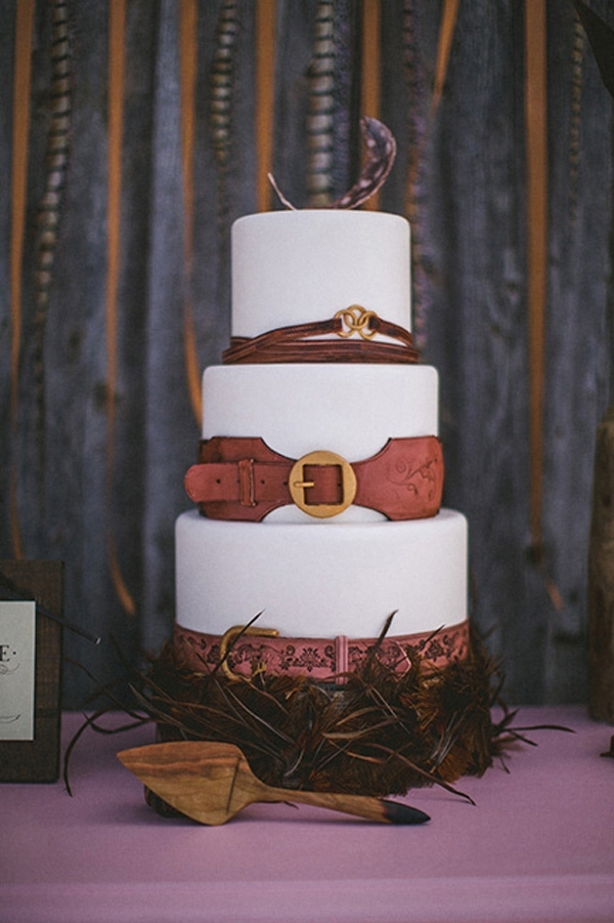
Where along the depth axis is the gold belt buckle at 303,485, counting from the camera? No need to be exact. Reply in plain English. Relative to the camera, the gold belt buckle at 303,485 sits at a depth of 119 centimetres.
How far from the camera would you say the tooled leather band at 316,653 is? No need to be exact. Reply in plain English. The z-distance from the camera to the tooled leather band at 316,653 is 119 centimetres.
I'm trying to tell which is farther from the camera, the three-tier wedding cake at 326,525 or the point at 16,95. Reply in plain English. Of the three-tier wedding cake at 326,525 and the point at 16,95, the one with the larger depth is the point at 16,95.
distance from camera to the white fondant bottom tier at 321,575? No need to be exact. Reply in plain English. The depth of the white fondant bottom tier at 321,575 is 118 centimetres.
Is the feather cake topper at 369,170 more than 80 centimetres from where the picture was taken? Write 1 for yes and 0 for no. 1
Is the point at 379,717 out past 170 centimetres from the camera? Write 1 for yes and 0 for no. 0
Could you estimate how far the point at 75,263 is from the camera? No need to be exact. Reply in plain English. The scene depth at the point at 75,263 is 151 centimetres.
